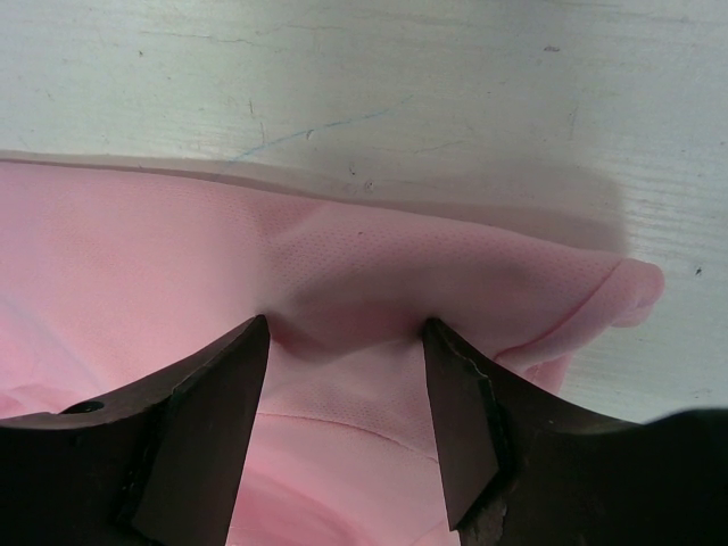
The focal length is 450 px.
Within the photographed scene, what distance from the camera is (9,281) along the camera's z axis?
182mm

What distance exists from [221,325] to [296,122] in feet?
0.249

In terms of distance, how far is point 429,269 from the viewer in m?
0.128

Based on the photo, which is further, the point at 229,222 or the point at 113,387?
the point at 113,387

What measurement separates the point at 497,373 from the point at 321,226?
66mm

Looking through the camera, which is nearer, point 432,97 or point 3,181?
point 432,97

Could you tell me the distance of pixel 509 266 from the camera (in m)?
0.122

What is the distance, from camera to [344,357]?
5.95 inches

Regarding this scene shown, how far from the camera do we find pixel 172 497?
76 mm

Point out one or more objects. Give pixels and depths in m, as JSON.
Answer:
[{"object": "pink cloth", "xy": [171, 250], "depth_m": 0.153}]

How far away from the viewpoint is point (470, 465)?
0.305ft

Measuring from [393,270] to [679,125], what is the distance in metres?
0.078

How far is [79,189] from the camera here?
6.20 inches

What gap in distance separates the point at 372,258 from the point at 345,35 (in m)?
0.060

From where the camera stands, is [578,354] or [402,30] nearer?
[402,30]

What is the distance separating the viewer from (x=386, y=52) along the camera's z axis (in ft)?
0.371

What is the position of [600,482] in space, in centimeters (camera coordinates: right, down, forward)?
(2.7, 2.3, 5.0)

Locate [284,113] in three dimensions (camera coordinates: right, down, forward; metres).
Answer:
(-0.023, -0.048, 0.129)
